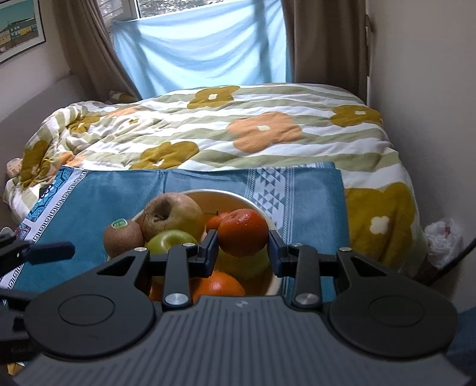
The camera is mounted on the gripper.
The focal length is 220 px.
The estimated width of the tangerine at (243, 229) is 3.0 cm.
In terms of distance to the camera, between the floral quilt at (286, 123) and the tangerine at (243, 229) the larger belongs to the floral quilt.
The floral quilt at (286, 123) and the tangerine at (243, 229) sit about 77.3 cm from each other.
